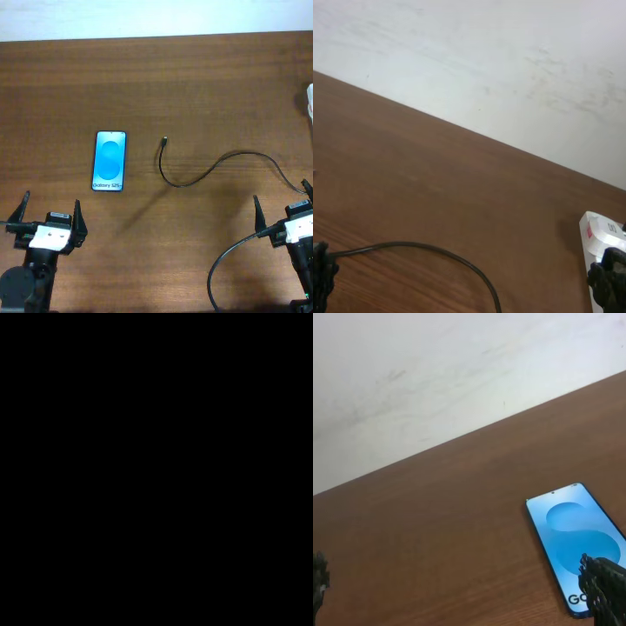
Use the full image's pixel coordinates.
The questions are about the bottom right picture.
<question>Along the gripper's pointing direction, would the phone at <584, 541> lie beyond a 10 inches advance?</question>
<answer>no</answer>
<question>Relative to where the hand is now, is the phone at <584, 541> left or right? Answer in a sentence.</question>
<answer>With respect to the fingers, the phone at <584, 541> is located on the right.</answer>
